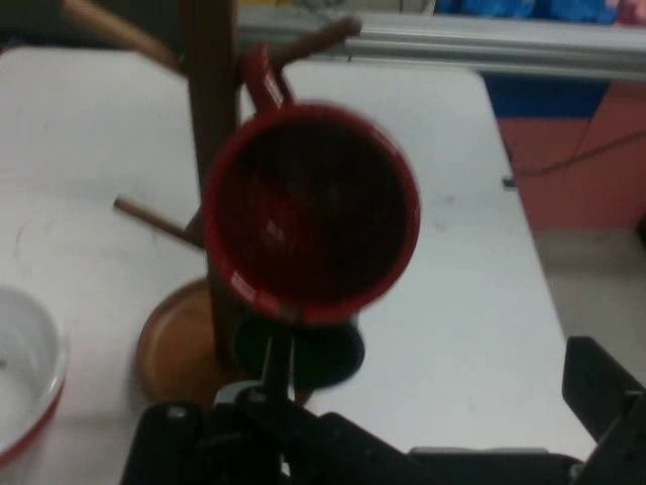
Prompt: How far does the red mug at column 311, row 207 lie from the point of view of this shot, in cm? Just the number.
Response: 35.9

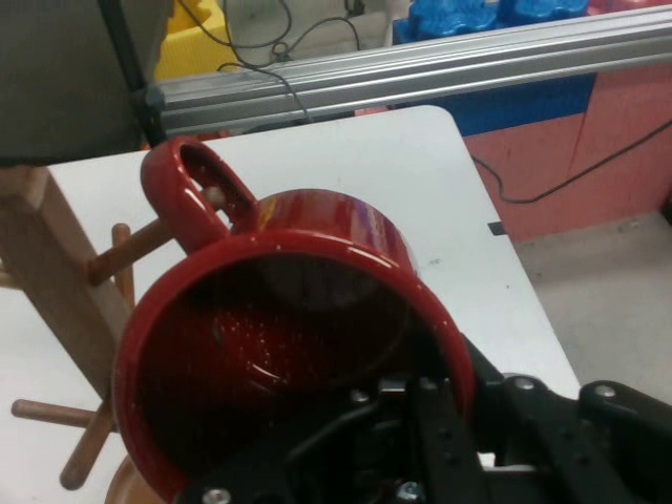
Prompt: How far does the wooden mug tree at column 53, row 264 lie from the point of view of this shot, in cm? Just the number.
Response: 22.3

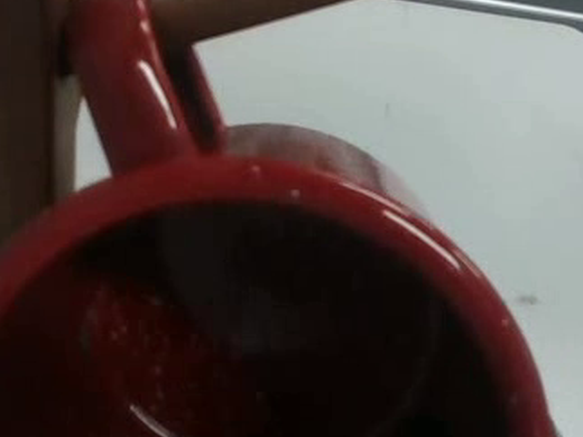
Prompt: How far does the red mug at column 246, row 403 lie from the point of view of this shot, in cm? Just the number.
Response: 21.0

